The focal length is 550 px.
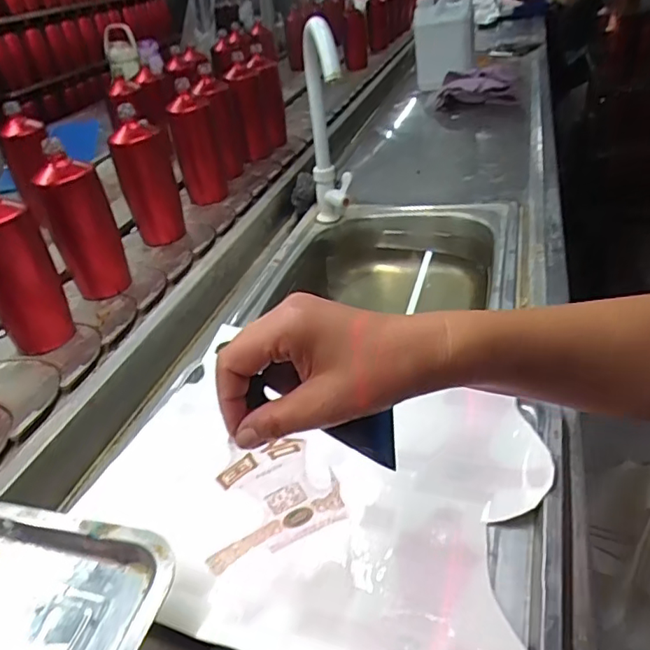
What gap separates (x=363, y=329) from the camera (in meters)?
0.294

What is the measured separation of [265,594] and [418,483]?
0.490 feet

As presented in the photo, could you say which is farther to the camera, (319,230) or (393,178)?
(393,178)

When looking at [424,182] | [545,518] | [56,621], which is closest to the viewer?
[56,621]

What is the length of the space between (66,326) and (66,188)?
0.177 m

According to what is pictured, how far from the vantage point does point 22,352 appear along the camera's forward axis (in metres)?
0.684

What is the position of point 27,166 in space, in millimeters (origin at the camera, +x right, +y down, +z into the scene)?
(-550, -292, 1015)

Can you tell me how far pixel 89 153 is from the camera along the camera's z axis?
1590 mm

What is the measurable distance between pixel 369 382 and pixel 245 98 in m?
1.011

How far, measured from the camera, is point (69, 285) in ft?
2.579

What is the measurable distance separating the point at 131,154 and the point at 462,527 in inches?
28.26

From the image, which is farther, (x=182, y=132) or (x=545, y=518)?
(x=182, y=132)

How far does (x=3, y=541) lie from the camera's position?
412 millimetres

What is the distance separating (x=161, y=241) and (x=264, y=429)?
69.4 cm

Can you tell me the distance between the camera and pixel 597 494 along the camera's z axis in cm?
103.1

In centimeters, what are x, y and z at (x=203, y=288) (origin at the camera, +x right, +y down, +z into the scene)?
(-16.9, -5.0, 76.5)

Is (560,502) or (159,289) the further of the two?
(159,289)

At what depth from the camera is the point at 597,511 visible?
101.6cm

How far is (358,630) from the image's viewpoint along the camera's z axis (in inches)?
14.14

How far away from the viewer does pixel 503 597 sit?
0.370 metres

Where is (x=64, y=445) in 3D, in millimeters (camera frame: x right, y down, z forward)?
(-257, 118, 541)

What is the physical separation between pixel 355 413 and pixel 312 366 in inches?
1.35

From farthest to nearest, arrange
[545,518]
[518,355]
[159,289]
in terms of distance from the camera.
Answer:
[159,289], [545,518], [518,355]
